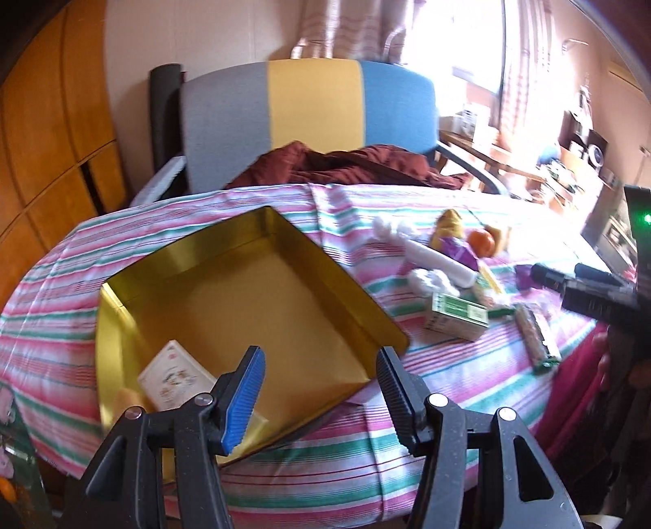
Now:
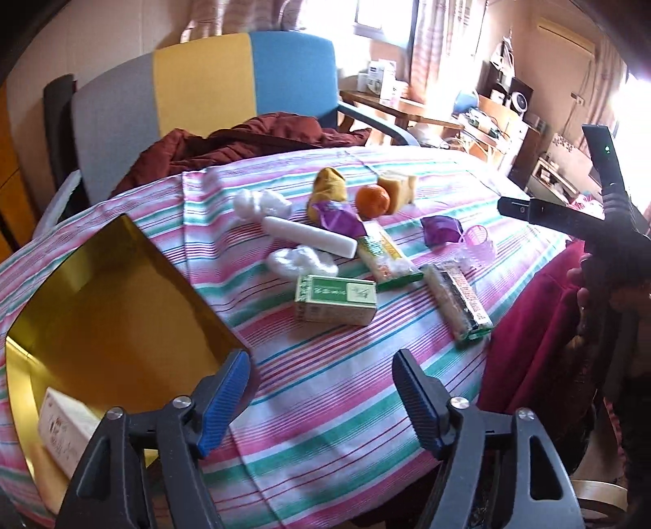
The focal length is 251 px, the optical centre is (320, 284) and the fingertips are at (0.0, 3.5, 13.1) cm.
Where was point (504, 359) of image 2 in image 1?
[565, 389]
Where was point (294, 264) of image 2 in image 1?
[432, 282]
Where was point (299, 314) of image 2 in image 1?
[430, 323]
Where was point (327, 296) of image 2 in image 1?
[455, 312]
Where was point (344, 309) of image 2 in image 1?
[465, 324]
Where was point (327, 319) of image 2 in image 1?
[448, 331]
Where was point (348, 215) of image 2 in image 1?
[468, 252]
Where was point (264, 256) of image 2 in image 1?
[400, 272]
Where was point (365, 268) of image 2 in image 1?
[474, 297]
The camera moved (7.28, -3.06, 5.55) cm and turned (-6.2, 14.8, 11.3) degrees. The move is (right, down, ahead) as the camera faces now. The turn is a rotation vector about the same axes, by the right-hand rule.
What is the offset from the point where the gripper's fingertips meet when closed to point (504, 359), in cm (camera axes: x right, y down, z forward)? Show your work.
Match in image 1: (565, 389)
Lens distortion: too large to triangulate
Estimated depth ≈ 20.0 cm
Right of the camera ≈ 19.2 cm
Down from the camera ≈ 7.8 cm
Offset = (right, down, depth) - fingertips = (19.2, 7.8, 20.0) - (0.0, 3.5, 13.1) = (19.2, 4.3, 6.9) cm
If I closed now, would that point be between the fingertips? no
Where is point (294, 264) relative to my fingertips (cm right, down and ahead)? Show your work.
Match in image 1: (432, 282)
Lens distortion: too large to triangulate
Estimated depth ≈ 22.8 cm
Right of the camera = (x - centre x) · depth / focal length = (294 - 320) · 22.8 / 251 = -2.4 cm
Down from the camera = (y - centre y) · depth / focal length = (264 - 284) · 22.8 / 251 = -1.8 cm
Offset = (right, down, depth) - fingertips = (-2.4, -1.8, 22.8) - (0.0, 3.5, 13.1) = (-2.4, -5.3, 9.7) cm
If I closed now, would that point be between the fingertips? no
